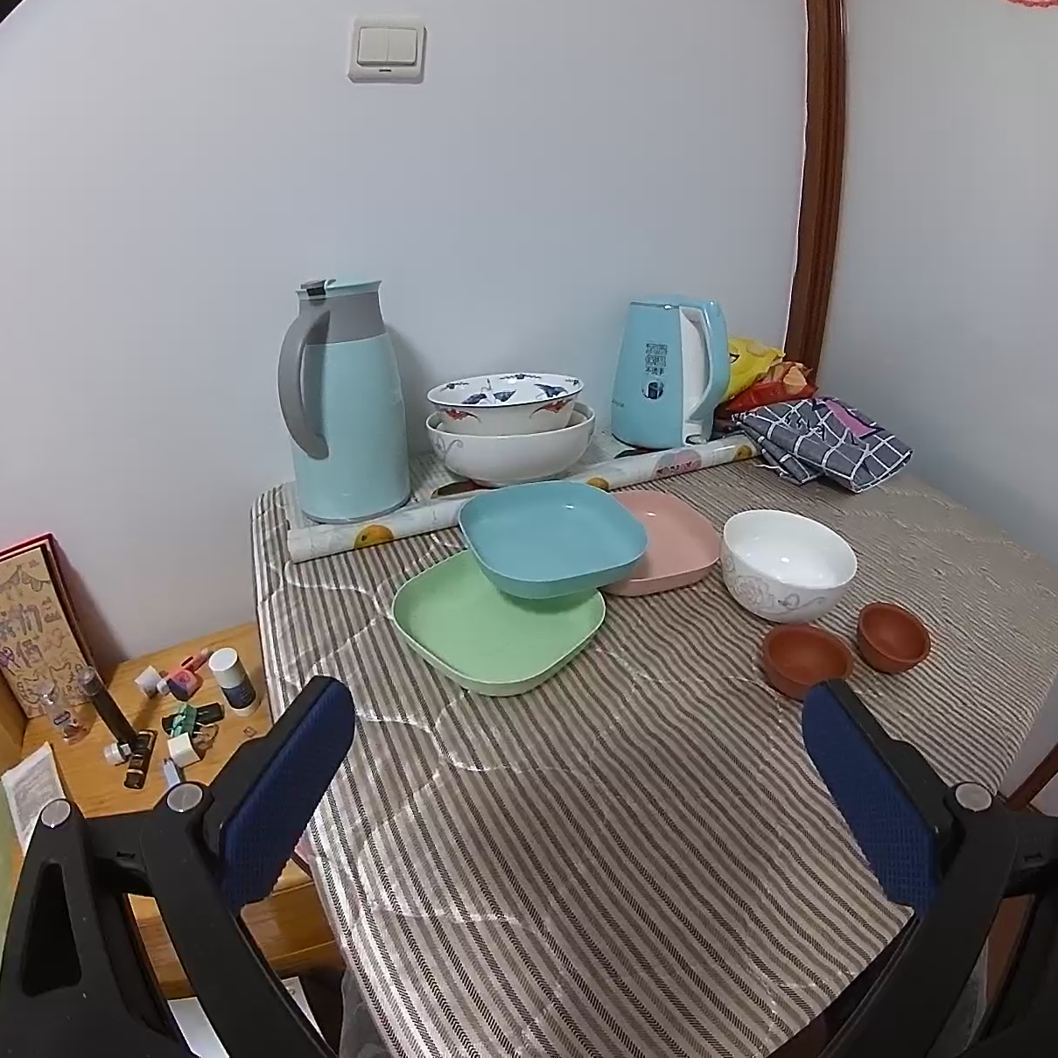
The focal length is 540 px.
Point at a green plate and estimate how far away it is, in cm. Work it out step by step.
Pixel: (492, 641)
Edges: (394, 597), (575, 653)
Size in the image = √((575 − 394)² + (653 − 597)²) = 189 px
Physical size ≈ 14.5 cm
Depth = focal length × physical size ÷ size in the image = 540 × 14.5 ÷ 189 = 41.4 cm
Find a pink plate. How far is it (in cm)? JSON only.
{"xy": [682, 542], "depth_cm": 53.1}
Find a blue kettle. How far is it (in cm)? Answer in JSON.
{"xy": [672, 368], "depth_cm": 67.1}
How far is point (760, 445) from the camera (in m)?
0.72
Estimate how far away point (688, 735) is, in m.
0.33
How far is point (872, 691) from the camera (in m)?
0.37
